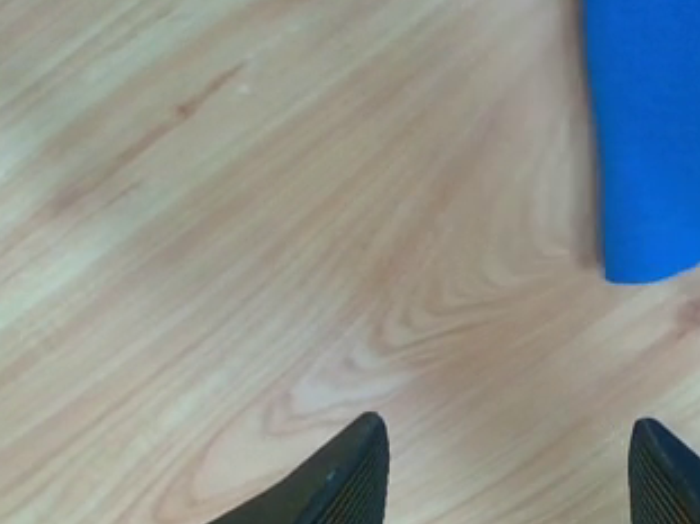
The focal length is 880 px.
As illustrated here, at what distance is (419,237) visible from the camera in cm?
24.5

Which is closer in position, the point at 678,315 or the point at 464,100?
the point at 464,100

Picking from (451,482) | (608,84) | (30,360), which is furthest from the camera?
(451,482)

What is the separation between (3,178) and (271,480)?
108mm

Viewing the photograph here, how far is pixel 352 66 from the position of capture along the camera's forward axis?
23.1cm

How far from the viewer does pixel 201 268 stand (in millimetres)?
244

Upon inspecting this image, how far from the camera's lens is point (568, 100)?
237mm

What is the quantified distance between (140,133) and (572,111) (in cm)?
11.2

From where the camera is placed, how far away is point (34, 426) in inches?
10.02

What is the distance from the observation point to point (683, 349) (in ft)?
0.86

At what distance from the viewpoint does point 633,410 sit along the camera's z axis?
10.51 inches

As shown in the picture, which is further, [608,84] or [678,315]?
[678,315]

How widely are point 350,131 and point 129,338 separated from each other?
0.266ft

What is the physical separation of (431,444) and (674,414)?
80 mm

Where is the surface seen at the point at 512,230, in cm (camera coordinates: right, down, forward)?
(4.6, -0.9, 24.7)

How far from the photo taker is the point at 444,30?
0.753ft

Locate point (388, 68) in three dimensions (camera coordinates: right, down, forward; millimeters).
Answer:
(10, -49, 232)

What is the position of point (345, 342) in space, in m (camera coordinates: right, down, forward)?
(-0.001, 0.023, 0.253)

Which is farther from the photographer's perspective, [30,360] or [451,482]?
[451,482]

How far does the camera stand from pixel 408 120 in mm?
236

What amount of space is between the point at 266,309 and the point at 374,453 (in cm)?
11.6

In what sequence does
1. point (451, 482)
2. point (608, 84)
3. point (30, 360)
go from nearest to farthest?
point (608, 84)
point (30, 360)
point (451, 482)

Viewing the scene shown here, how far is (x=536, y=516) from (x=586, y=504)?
17mm
